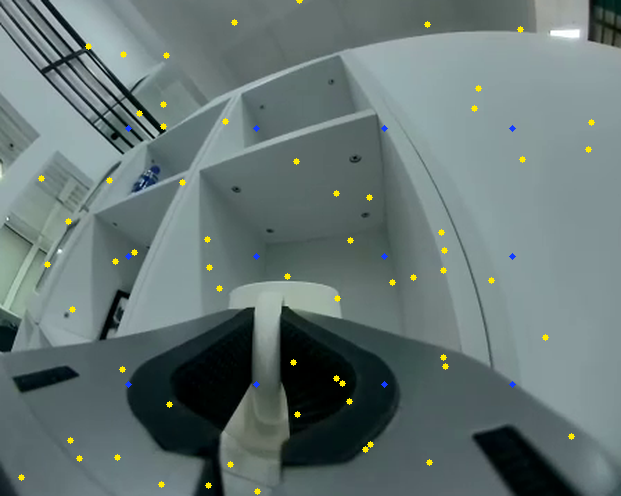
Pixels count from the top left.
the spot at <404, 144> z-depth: 17.0 cm
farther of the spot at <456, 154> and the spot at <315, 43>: the spot at <315, 43>
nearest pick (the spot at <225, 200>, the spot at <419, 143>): the spot at <419, 143>
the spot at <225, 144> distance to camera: 33.6 cm
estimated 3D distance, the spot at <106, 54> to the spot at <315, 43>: 311.5 cm
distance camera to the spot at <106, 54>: 112.0 cm
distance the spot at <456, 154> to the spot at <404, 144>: 35.4 cm
